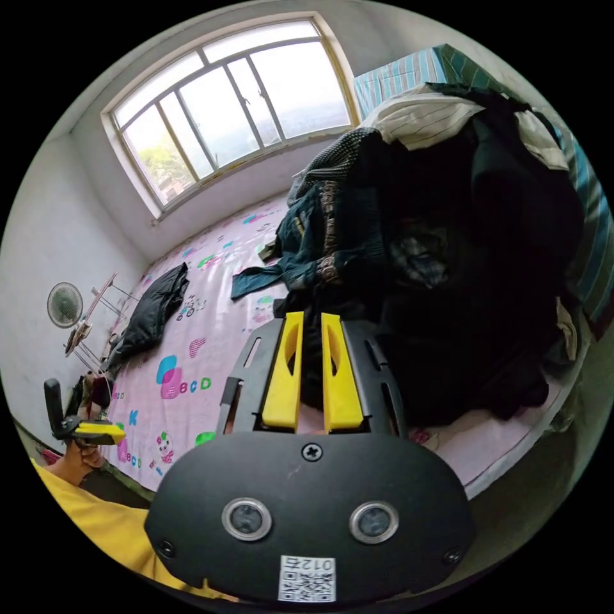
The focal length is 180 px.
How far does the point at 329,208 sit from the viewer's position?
0.38 m

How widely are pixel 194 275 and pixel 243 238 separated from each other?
41.3cm

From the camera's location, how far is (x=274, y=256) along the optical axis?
32.37 inches

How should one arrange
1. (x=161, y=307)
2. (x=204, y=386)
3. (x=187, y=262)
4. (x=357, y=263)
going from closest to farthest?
(x=357, y=263) < (x=204, y=386) < (x=161, y=307) < (x=187, y=262)

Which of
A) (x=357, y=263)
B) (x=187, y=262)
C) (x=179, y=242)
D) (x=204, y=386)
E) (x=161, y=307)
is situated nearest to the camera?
(x=357, y=263)

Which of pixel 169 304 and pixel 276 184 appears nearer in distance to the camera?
pixel 169 304

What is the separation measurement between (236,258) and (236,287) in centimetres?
29.5

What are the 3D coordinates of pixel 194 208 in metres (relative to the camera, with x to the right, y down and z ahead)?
(-1.186, -1.137, 1.548)

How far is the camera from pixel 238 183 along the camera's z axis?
1.47m

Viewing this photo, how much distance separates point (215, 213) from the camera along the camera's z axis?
163.4 centimetres

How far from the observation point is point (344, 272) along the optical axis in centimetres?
36.3

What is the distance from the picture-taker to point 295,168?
1443 millimetres

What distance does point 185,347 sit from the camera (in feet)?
2.13

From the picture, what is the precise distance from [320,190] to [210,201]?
1772 millimetres

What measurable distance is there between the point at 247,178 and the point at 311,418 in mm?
2001

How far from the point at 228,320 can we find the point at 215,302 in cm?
16.8

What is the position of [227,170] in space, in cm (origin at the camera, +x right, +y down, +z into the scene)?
(-81.0, -151.0, 144.3)

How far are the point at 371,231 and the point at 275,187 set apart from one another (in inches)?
65.81

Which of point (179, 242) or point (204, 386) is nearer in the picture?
point (204, 386)

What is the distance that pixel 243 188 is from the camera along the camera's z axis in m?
1.51

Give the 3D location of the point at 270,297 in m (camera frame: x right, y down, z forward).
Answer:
(-0.126, -0.063, 0.661)

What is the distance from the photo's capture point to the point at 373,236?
1.193 ft
